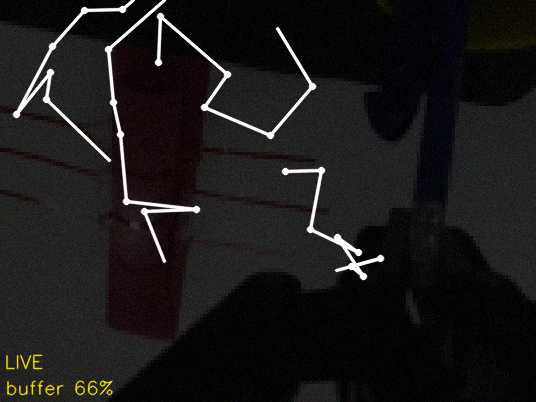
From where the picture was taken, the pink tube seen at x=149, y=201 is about 30 cm away.
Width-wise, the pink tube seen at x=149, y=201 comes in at 4 cm.
